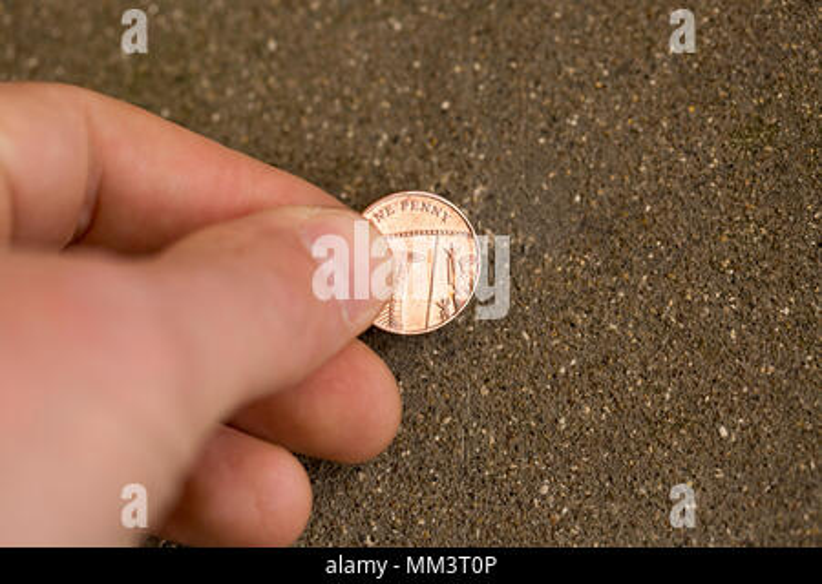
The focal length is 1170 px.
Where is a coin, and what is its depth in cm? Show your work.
Position in the image: (426, 260)
Edge pixels: (421, 192), (432, 329)
Apparent size = √((432 - 421)² + (329 - 192)²) = 137 px
Actual size ≈ 2.0 cm
Distance = focal length × actual size / apparent size = 1170 × 2.0 / 137 = 17.1 cm
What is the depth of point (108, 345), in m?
0.12
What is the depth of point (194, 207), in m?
0.17
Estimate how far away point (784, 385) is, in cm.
16.7
